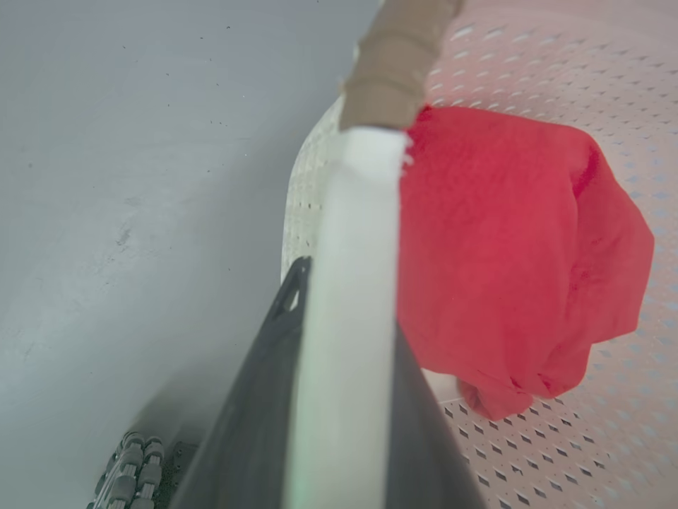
The depth of point x=538, y=327 is 189 mm.
Along the camera's viewing axis, point x=586, y=229 is 194 mm out.
The camera sees point x=435, y=190 at a depth of 179 mm.
In this image, the depth of point x=428, y=285 is roughly 181 mm.
In the real scene, point x=449, y=343 and point x=538, y=327 are separated by 53 mm, point to point.
From where the picture was taken, point x=472, y=292 is about 184 mm away.
Measured from the camera, point x=516, y=254 is 182 mm away.
Relative to the camera, point x=449, y=343 sits at a depth of 182 mm.
